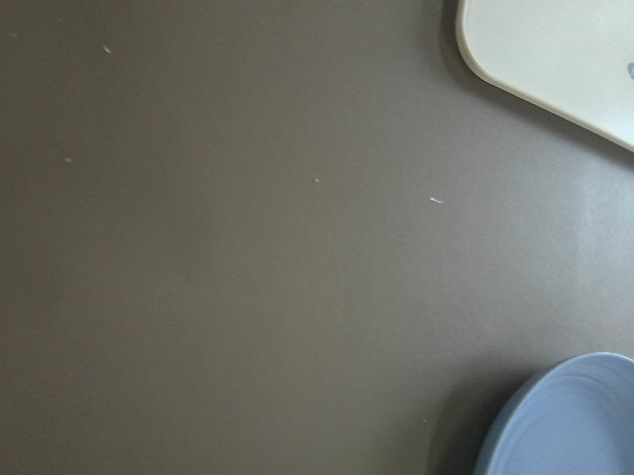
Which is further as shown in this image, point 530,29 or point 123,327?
point 530,29

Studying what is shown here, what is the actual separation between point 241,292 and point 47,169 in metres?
0.114

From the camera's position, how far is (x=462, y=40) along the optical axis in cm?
32.0

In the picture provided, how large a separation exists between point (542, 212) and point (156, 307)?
11.19 inches

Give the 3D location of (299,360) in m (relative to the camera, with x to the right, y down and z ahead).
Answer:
(-0.010, 0.070, 0.267)

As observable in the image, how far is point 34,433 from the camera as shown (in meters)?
0.214

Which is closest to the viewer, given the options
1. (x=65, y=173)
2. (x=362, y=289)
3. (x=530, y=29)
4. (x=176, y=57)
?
(x=65, y=173)

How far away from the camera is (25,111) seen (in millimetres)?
220

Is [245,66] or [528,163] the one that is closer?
[245,66]

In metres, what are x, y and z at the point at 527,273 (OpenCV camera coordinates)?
(0.156, 0.025, 0.341)

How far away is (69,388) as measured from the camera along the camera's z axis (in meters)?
0.221

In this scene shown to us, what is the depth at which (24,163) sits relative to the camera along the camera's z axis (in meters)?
0.219

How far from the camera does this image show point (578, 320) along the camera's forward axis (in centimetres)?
36.0

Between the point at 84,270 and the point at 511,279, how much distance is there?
0.278m

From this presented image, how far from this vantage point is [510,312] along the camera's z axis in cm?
33.3

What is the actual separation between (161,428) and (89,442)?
3.4 centimetres

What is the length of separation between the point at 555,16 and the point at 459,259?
0.211 meters

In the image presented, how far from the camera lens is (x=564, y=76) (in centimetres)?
35.6

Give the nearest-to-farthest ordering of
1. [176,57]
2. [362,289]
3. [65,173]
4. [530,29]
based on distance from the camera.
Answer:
[65,173] → [176,57] → [362,289] → [530,29]

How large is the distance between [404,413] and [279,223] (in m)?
0.145

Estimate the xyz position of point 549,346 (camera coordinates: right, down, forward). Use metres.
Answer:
(0.174, 0.080, 0.346)

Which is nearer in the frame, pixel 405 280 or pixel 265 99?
pixel 265 99

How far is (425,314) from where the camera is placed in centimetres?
30.3
